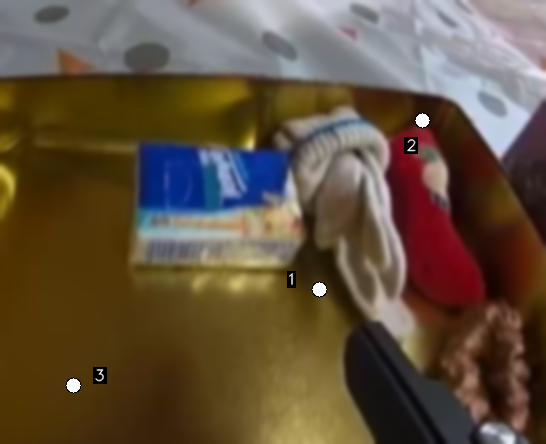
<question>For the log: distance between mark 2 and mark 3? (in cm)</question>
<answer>24.0 centimetres</answer>
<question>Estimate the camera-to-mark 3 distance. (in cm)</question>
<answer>18.9 centimetres</answer>
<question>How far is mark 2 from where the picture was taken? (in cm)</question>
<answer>30.3 centimetres</answer>
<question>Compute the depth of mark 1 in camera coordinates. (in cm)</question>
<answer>24.9 centimetres</answer>
